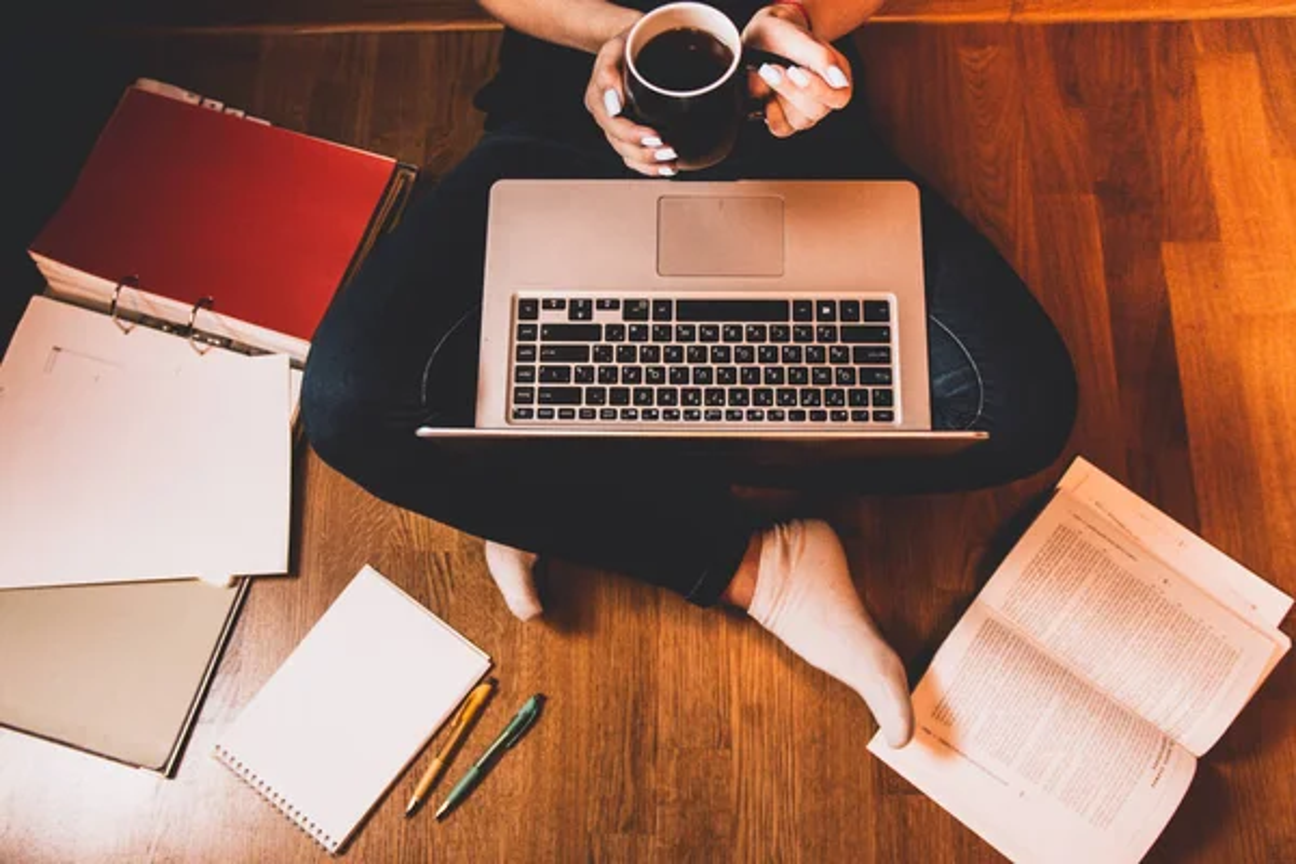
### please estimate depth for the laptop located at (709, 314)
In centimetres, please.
87.7 centimetres, roughly.

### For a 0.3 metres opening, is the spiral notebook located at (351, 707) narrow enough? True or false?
true

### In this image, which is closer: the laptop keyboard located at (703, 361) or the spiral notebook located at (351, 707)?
The laptop keyboard.

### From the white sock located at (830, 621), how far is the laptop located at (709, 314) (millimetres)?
roughly 292 millimetres

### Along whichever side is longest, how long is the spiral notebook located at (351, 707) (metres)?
I'd guess 0.215 metres.

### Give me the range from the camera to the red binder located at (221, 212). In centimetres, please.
109.4 centimetres.

